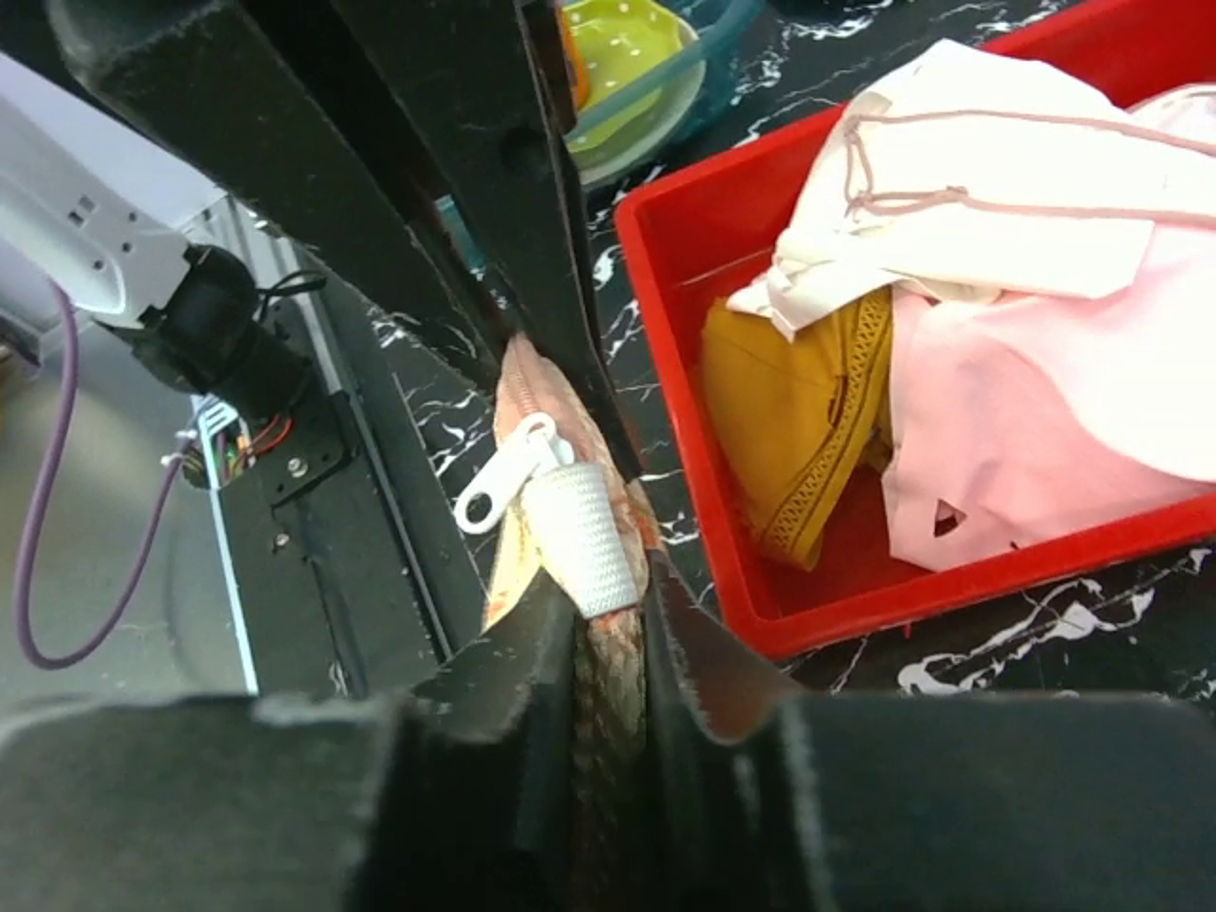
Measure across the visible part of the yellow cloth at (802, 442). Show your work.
True size ≈ 12.6 cm
Edge pixels: (796, 338), (810, 566)
Size in pixels = √((810 - 796)² + (566 - 338)²) = 228 px
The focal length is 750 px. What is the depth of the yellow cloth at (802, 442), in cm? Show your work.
Depth = focal length × true size / size in pixels = 750 × 12.6 / 228 = 41.4 cm
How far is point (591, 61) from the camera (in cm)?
62.1
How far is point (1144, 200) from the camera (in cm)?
33.1
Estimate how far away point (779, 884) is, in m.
0.039
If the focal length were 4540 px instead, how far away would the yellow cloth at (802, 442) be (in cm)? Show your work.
Depth = focal length × true size / size in pixels = 4540 × 12.6 / 228 = 250.9 cm
